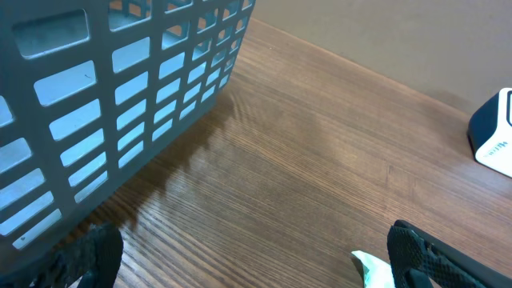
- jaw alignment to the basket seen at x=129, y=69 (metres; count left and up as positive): (+0.069, +0.047)
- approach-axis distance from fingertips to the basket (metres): 0.074
